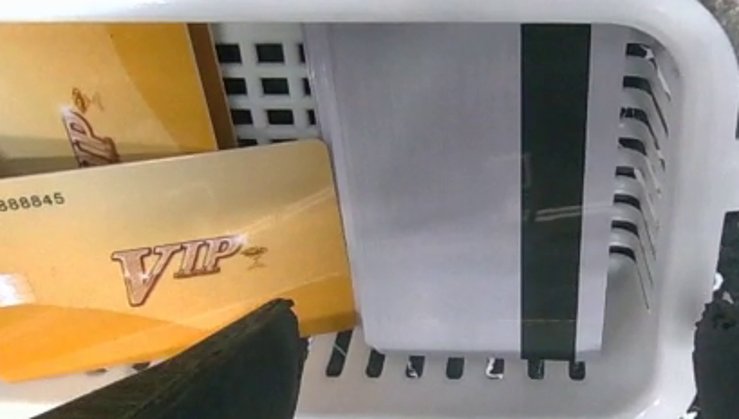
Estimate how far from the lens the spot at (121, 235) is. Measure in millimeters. About 181 millimeters
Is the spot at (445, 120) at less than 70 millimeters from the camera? No
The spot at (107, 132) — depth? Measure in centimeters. About 17.7 centimeters
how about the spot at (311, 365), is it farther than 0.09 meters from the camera Yes
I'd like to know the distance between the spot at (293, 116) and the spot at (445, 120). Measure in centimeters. About 4.2 centimeters
